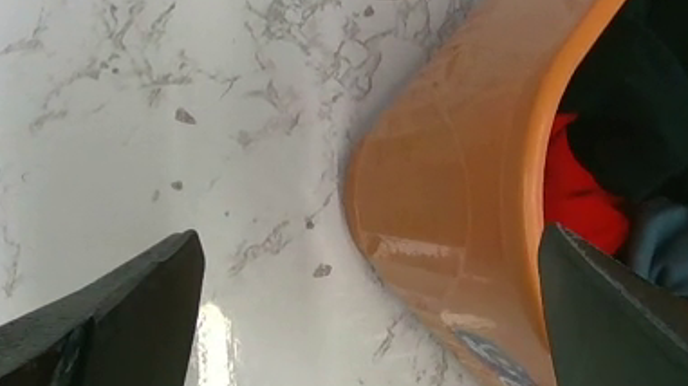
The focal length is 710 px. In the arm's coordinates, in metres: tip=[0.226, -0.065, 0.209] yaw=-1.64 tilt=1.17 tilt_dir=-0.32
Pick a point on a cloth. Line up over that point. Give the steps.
Cloth: pixel (676, 94)
Spot straight below the gripper: (151, 283)
Offset right in the picture ≈ 0.187 m
Offset up in the picture ≈ 0.078 m
Picture right, in the arm's axes = (cos(yaw), sin(yaw)) = (cos(-1.64), sin(-1.64)) = (-0.069, -0.998)
Picture up, in the arm's axes = (-sin(yaw), cos(yaw)) = (0.998, -0.069)
Move = offset right × picture right + offset up × picture up = 0.187 × (-0.069, -0.998) + 0.078 × (0.998, -0.069) = (0.065, -0.192) m
Goal = tip + move = (0.226, -0.065) + (0.065, -0.192) = (0.291, -0.257) m
Length of the move = √(0.065² + (-0.192)²) = 0.203 m
Already lined up (within 0.02 m)? 0.203 ≥ 0.02, so no
